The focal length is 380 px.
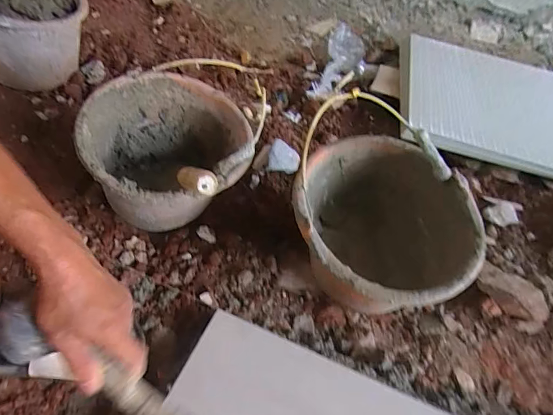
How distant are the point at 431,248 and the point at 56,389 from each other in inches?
23.54

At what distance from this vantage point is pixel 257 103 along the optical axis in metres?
1.025

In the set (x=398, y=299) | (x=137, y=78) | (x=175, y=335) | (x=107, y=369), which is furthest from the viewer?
(x=137, y=78)

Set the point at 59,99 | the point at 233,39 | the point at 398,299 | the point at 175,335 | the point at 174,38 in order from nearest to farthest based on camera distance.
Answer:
the point at 398,299 < the point at 175,335 < the point at 59,99 < the point at 174,38 < the point at 233,39

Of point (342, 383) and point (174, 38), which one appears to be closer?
point (342, 383)

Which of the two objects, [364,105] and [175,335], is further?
[364,105]

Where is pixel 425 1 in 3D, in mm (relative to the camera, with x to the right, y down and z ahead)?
(575, -791, 1496)

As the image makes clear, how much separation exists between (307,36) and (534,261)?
1.002 meters

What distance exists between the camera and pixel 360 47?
1282mm

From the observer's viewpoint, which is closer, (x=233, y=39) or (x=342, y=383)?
(x=342, y=383)

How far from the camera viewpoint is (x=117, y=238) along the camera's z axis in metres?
0.677

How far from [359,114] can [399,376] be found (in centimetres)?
71.2

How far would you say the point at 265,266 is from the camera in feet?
2.290

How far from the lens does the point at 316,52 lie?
4.326 ft

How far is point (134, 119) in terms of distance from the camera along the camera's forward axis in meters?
0.719

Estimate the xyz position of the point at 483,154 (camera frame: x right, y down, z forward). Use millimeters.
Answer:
(468, -120, 877)

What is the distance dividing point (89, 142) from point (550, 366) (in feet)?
2.707

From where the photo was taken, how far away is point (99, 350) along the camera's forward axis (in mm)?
336

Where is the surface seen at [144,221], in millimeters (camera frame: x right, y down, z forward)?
(-233, 25, 672)

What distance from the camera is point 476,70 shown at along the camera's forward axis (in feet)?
3.886

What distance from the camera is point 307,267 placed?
2.305 feet

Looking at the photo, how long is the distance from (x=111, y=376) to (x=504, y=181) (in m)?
0.921

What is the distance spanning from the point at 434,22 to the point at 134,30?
107.4 centimetres
